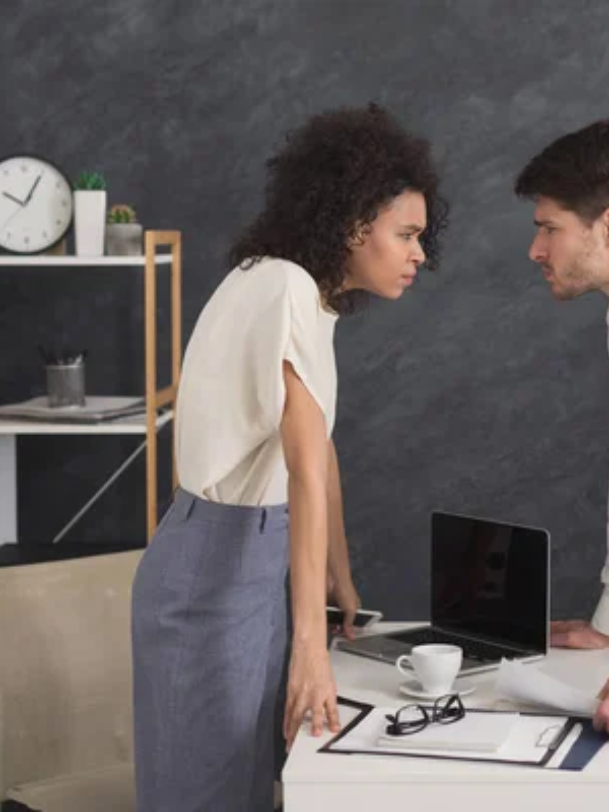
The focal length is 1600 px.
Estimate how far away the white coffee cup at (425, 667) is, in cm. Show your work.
Opposite edges: (395, 664), (461, 664)
Physical size ≈ 10.0 cm
Size in pixels = 461 - 395 = 66 px
Distance = focal length · physical size / size in pixels = 1600 · 10.0 / 66 = 242.4 cm
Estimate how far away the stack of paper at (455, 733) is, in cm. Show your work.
Opposite edges: (381, 733), (511, 732)
Physical size ≈ 17.7 cm
Size in pixels = √((511 - 381)² + (733 - 732)²) = 130 px
Distance = focal length · physical size / size in pixels = 1600 · 17.7 / 130 = 217.8 cm
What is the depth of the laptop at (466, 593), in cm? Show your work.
Opposite edges: (337, 643), (548, 643)
Physical size ≈ 36.8 cm
Size in pixels = 548 - 337 = 211 px
Distance = focal length · physical size / size in pixels = 1600 · 36.8 / 211 = 279.1 cm
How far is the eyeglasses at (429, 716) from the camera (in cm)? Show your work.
Opposite edges: (385, 727), (464, 705)
Physical size ≈ 11.7 cm
Size in pixels = √((464 - 385)² + (727 - 705)²) = 82 px
Distance = focal length · physical size / size in pixels = 1600 · 11.7 / 82 = 228.3 cm
